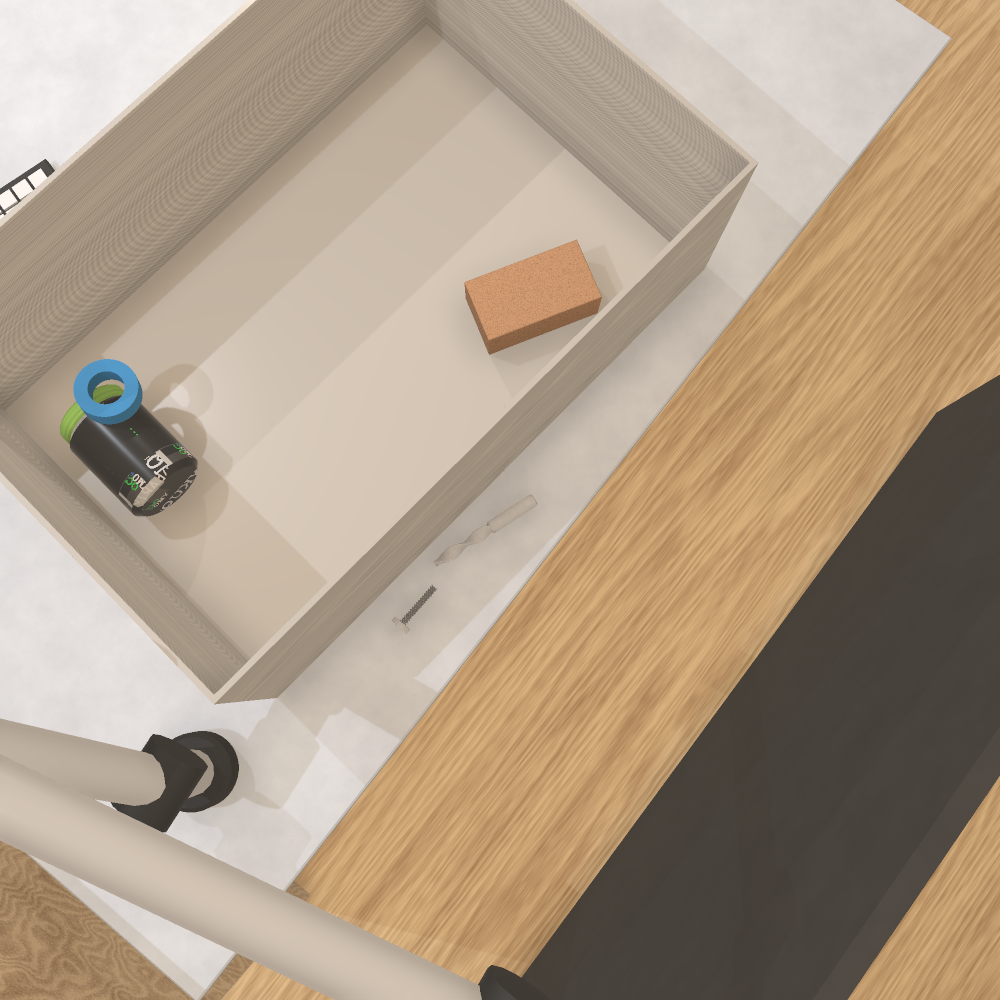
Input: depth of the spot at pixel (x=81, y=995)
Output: 93.8 cm
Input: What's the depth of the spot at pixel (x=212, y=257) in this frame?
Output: 104.0 cm
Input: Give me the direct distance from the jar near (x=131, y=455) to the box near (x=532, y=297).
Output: 40.1 cm
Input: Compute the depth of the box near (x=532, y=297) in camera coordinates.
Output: 98.5 cm
